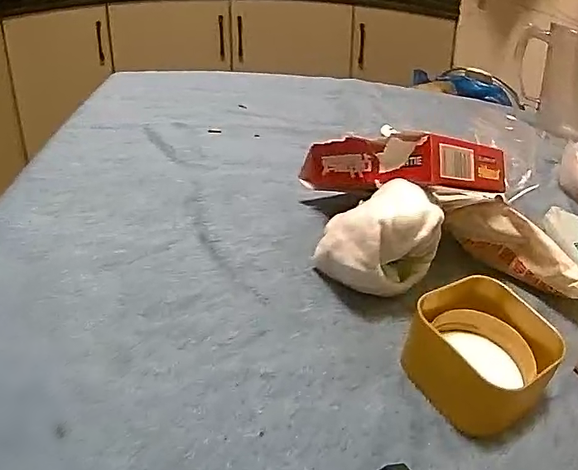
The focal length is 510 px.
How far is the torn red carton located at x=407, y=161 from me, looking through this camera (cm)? 26.3 cm
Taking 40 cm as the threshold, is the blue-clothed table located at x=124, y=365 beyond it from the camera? nope
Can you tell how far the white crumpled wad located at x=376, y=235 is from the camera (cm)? 23.9 cm
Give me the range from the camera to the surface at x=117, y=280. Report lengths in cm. 25.7 cm
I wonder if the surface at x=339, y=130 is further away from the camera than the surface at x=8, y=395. yep
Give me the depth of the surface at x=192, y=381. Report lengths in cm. 20.3 cm
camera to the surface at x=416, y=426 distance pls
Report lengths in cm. 19.7 cm
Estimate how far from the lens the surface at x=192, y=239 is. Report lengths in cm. 29.8 cm
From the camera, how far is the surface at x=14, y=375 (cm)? 19.0 cm
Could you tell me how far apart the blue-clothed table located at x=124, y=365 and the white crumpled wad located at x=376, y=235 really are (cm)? 13.0 cm
